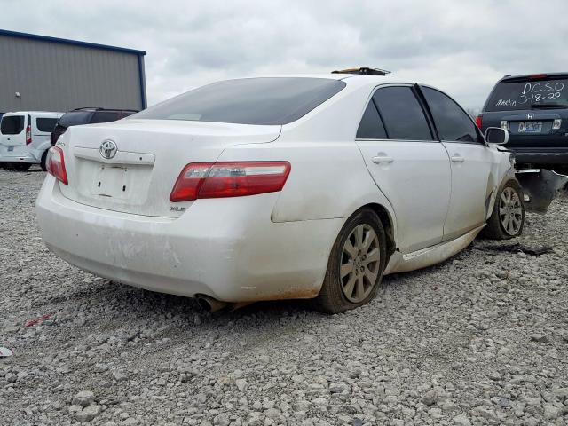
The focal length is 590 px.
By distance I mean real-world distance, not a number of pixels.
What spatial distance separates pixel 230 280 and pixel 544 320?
1.95m

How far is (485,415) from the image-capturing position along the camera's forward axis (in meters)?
2.40

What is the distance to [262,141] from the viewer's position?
2.95 m

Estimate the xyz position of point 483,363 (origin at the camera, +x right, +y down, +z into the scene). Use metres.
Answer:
(0.97, 0.74, 2.90)

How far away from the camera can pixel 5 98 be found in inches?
972

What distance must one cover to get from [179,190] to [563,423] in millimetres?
1932

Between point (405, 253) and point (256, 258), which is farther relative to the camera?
point (405, 253)

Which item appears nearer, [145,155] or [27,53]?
[145,155]

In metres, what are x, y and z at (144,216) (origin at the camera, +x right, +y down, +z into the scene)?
(-0.70, 0.02, 2.96)

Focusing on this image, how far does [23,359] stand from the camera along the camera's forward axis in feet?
9.71

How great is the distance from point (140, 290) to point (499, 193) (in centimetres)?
330

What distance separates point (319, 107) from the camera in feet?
11.0

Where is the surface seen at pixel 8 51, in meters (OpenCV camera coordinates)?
(-11.42, -6.68, 24.59)

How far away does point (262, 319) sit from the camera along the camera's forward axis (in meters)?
3.45

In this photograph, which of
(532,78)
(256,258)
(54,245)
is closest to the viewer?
(256,258)

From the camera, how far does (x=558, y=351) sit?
3057mm

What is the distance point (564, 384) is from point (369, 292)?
4.12ft

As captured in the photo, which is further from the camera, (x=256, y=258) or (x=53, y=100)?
(x=53, y=100)

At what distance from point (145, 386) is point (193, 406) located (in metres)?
0.31

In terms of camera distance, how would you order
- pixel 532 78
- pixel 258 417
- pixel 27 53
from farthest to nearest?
pixel 27 53
pixel 532 78
pixel 258 417

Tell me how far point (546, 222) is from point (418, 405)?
16.2ft

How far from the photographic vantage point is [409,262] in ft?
13.2

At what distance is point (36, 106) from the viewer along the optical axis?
25859mm
